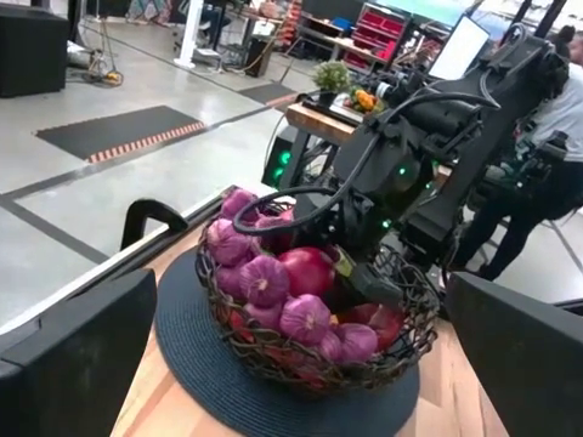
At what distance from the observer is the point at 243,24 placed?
5.50 m

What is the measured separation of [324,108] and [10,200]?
157.6 centimetres

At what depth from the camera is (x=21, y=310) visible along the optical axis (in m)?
1.37

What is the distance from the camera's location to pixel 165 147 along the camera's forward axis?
9.607ft

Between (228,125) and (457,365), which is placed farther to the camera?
(228,125)

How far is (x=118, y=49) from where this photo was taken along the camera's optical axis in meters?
4.74

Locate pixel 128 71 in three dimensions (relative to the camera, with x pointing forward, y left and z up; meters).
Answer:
(4.191, 1.779, 1.605)

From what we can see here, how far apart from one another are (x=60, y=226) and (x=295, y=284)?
5.864 feet

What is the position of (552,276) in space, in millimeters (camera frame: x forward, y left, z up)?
(3018, -1957, -435)

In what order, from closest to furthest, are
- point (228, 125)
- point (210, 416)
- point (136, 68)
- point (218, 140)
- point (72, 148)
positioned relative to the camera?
point (210, 416) < point (72, 148) < point (218, 140) < point (228, 125) < point (136, 68)

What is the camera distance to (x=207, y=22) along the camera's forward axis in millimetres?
5372

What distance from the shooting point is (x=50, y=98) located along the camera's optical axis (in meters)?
2.99

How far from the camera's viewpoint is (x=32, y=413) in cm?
5.7

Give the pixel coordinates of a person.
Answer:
[578, 111]

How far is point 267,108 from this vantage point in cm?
469.9

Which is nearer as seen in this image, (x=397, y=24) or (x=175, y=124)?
(x=175, y=124)

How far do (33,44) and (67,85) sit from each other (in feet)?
2.00

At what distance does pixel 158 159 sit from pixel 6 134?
3.032 ft
